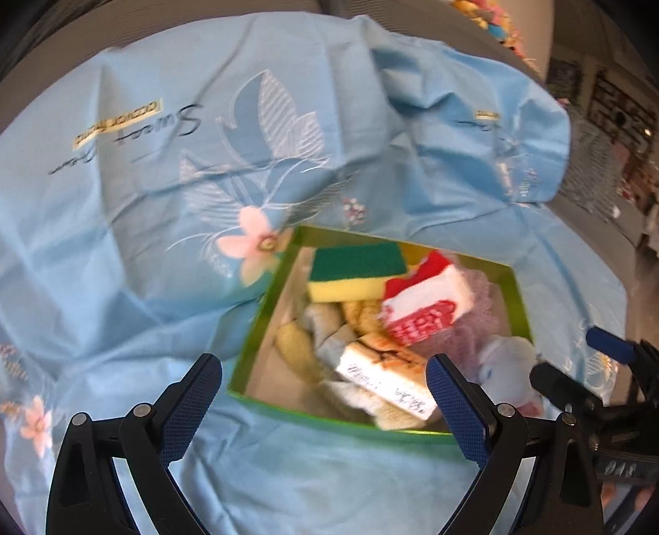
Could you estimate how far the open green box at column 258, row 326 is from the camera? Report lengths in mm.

~215 millimetres.

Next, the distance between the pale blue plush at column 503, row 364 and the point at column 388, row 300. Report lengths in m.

~0.112 metres.

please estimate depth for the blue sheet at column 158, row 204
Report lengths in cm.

~19.9 centimetres.

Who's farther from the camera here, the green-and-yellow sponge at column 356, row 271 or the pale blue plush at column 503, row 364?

The green-and-yellow sponge.

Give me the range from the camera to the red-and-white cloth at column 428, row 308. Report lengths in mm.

~169 millimetres.

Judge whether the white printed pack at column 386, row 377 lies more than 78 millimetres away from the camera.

Yep.

